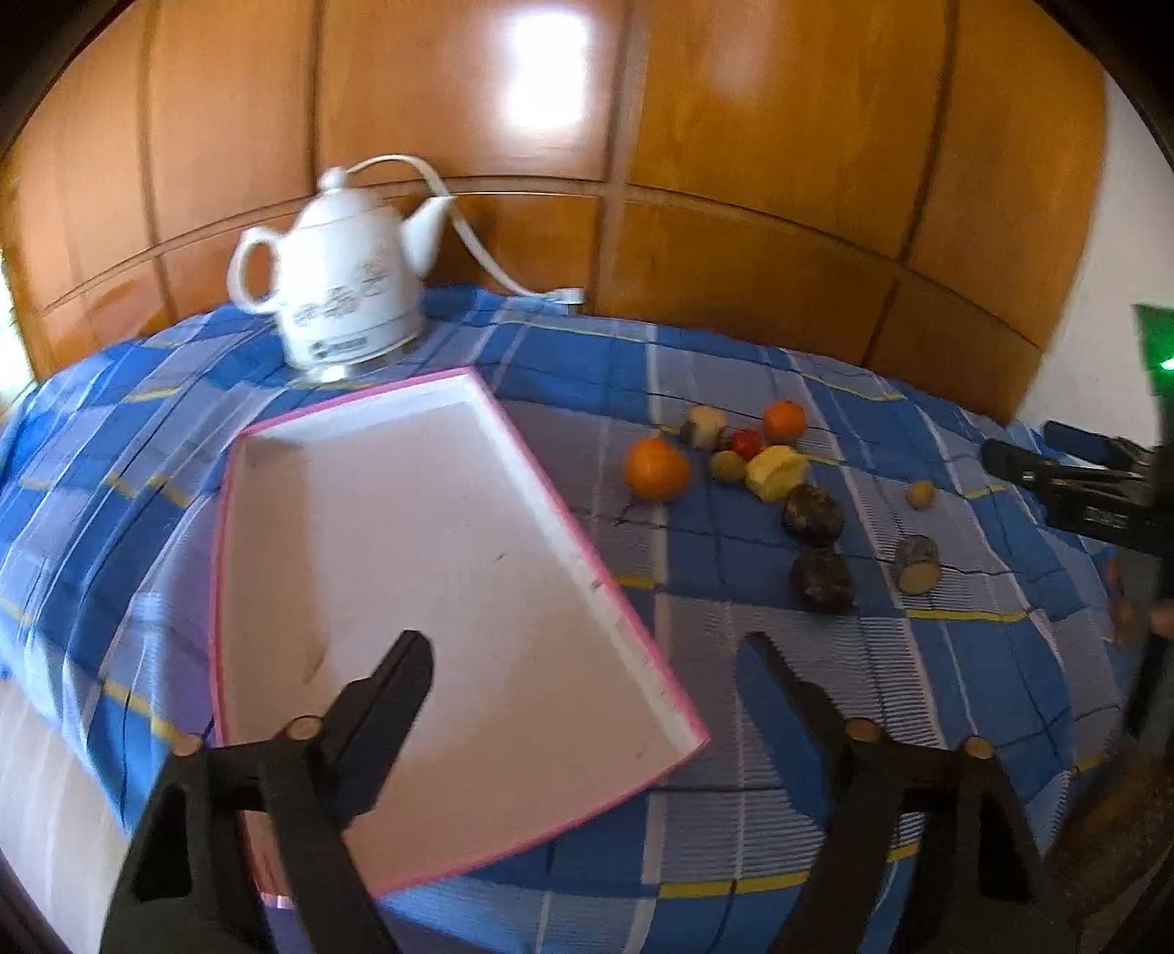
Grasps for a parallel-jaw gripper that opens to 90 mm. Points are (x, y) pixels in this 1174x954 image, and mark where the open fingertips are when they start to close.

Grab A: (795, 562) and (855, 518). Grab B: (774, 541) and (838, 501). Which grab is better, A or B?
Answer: B

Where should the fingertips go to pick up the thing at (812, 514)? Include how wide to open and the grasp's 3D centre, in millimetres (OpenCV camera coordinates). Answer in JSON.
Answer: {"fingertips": [[762, 495], [856, 545]], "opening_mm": 77, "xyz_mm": [155, 6, 280]}

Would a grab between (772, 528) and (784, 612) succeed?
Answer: No

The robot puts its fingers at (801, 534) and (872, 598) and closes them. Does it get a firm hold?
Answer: No

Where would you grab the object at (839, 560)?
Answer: [[779, 556], [856, 624]]

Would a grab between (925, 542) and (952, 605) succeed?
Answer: No

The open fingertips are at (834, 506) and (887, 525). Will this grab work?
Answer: No

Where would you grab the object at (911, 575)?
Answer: [[883, 540], [939, 602]]

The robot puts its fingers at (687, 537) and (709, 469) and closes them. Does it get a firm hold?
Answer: No

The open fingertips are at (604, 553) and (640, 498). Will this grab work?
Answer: No

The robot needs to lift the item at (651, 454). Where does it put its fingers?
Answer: [[645, 519], [693, 468]]

